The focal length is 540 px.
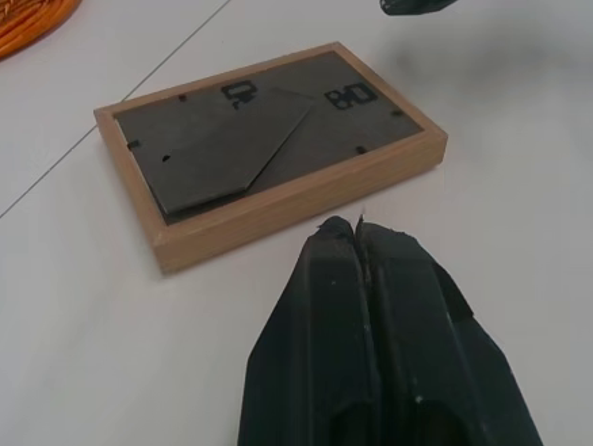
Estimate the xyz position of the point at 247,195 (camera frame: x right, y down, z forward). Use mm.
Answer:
(-24, -13, 261)

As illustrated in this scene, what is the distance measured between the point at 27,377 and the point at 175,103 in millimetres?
166

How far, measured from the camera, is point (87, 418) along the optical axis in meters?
0.215

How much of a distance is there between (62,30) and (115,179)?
0.204 m

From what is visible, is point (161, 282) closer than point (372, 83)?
Yes

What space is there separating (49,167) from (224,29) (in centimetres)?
18.7

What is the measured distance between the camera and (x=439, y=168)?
30.8 cm

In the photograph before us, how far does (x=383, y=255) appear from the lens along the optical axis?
79mm

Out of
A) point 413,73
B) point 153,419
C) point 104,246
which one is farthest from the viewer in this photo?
point 413,73

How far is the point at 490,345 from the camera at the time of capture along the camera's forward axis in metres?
0.068

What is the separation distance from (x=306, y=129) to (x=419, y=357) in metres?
0.241

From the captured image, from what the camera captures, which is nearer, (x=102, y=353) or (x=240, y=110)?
(x=102, y=353)

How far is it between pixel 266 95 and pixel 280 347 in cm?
26.6

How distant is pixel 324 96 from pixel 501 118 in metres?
0.119

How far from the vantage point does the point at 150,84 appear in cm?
37.5

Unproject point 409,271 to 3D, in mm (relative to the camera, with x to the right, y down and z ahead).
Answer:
(16, 7, 75)

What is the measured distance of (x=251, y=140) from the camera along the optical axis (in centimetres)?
28.7

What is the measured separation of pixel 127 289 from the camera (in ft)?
0.836

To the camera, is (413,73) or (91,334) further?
(413,73)

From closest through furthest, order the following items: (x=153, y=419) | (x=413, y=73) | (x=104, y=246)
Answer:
(x=153, y=419), (x=104, y=246), (x=413, y=73)

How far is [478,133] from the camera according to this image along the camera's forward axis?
12.94 inches

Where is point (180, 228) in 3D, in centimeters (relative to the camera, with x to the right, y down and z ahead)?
(-5.4, 0.2, 24.9)

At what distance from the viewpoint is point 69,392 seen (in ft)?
0.728
